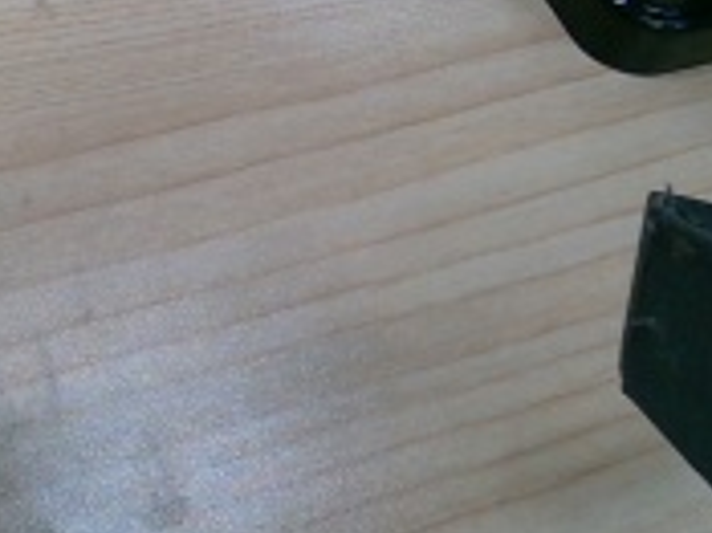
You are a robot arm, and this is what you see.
**What's the camera depth reading for the point at (380, 400), in cm? Number only.**
14

**Compute the norm of the vector from the point at (26, 380) to the point at (449, 478). I need it in cm. Number only.**
6

**At what distance from the camera does the point at (449, 478) appear, in cm? Number only.**
13

